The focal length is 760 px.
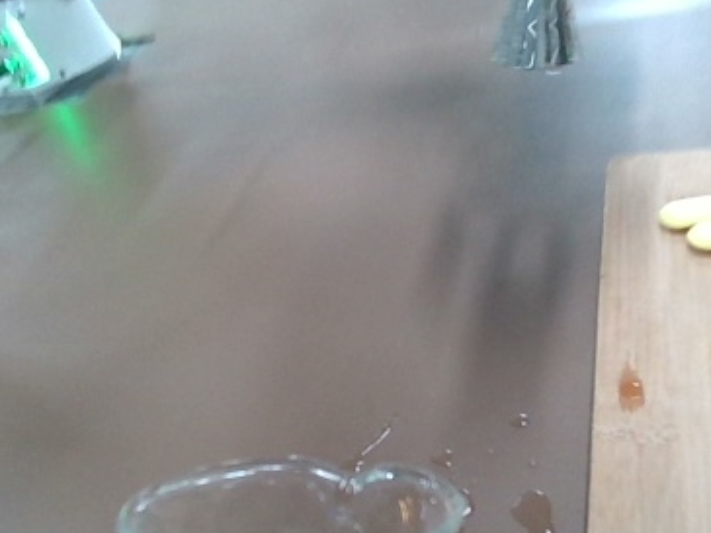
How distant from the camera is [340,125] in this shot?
0.692 metres

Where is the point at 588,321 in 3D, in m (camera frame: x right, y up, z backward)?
(0.126, -0.030, -0.405)

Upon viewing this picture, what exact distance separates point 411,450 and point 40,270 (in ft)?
1.271

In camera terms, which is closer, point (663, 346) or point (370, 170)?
point (663, 346)

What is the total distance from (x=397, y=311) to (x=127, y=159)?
0.416 m

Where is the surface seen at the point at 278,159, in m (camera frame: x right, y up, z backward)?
(-0.066, 0.091, -0.669)

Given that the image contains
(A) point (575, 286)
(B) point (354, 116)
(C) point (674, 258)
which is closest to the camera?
(C) point (674, 258)

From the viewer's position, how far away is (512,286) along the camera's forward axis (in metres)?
0.445

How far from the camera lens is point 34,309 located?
22.39 inches

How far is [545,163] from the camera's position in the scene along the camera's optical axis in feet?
1.806

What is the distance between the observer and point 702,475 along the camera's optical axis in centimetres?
28.9

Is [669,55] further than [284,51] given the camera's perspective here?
No

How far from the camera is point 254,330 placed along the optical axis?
0.476 meters

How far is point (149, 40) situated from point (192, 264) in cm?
63.1

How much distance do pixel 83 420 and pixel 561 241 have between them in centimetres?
31.0

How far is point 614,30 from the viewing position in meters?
0.709

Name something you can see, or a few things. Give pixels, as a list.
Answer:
- jigger (534,16)

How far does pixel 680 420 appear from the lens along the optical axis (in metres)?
0.313
